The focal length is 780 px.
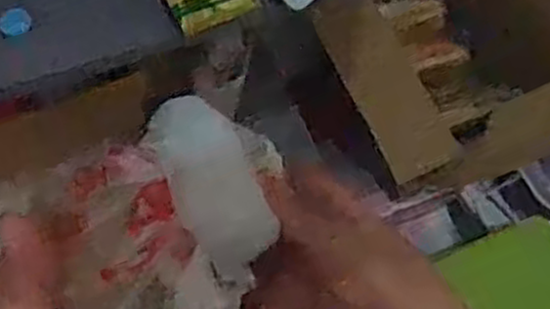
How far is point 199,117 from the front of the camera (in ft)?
0.88

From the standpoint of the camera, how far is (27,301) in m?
0.25

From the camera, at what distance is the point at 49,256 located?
0.25m

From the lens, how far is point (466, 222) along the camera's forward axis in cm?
132.2

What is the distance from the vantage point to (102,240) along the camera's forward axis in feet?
0.84

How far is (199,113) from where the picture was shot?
27.0 cm

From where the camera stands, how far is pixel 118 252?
0.26 m

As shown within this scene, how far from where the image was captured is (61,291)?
0.845 feet
